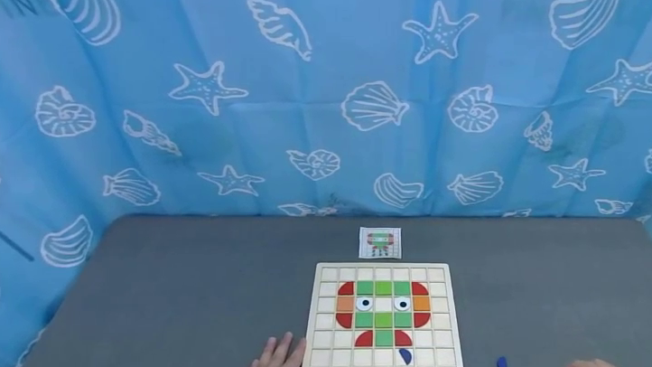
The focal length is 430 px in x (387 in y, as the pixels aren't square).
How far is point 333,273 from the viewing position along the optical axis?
2.411ft

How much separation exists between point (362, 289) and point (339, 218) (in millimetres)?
190

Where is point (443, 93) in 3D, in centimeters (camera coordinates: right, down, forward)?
(17.0, -14.5, 60.0)

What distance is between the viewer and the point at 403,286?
0.70 meters

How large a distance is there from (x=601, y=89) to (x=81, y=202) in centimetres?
84.6

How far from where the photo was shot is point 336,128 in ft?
2.22

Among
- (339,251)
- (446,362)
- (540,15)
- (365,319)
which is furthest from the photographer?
(339,251)

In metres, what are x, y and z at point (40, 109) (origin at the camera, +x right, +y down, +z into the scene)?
(-0.396, -0.118, 0.687)

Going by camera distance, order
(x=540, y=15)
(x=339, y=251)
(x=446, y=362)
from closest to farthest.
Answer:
1. (x=540, y=15)
2. (x=446, y=362)
3. (x=339, y=251)

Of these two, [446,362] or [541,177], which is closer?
[446,362]

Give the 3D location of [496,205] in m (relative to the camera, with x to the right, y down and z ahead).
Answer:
(0.328, 0.048, 0.786)

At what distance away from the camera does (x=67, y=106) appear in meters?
0.71

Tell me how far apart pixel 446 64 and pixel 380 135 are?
0.548 feet

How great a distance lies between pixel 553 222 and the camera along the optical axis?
778 millimetres

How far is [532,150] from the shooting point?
655 millimetres

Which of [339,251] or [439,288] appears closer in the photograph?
[439,288]

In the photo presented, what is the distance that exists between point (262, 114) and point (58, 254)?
0.40 meters

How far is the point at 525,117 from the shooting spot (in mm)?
594

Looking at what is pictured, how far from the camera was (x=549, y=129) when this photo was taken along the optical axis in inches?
23.97

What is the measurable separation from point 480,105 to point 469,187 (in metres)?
0.18

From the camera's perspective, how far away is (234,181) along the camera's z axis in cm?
78.6

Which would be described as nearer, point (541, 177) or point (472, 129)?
point (472, 129)

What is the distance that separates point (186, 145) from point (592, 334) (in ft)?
2.34
